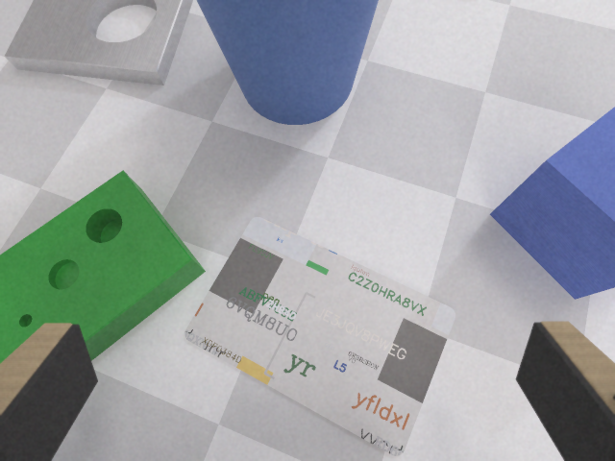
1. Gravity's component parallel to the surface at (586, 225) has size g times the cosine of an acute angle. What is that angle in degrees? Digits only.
0
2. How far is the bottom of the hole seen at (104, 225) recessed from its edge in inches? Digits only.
0.4
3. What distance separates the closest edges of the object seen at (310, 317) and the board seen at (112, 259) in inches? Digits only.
0.2
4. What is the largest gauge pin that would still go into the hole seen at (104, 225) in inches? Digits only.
0.5
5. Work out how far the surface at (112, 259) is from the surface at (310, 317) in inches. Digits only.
2.9
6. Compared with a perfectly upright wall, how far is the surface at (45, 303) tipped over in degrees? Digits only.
90
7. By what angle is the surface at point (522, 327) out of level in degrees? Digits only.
0
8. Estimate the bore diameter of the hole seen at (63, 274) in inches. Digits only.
0.4
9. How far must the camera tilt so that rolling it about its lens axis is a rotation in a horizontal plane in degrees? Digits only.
20
